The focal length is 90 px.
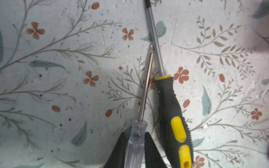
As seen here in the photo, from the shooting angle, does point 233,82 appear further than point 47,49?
Yes

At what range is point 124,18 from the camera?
0.09m

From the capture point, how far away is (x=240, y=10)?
0.10 metres

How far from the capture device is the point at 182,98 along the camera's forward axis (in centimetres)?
10.2

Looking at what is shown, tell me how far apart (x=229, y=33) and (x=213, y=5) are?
0.03m

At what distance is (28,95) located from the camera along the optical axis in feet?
0.29

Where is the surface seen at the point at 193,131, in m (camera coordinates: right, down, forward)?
(0.066, 0.049, 0.106)

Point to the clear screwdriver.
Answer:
(136, 138)

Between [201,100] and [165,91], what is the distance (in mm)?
51

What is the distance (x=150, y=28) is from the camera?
95 millimetres

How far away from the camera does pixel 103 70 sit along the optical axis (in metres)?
0.09

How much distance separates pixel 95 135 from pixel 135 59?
0.269ft

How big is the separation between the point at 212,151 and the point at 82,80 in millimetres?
161

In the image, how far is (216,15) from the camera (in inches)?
4.00

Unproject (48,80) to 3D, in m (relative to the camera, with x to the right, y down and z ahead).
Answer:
(-0.081, -0.003, 0.088)

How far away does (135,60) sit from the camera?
0.313ft
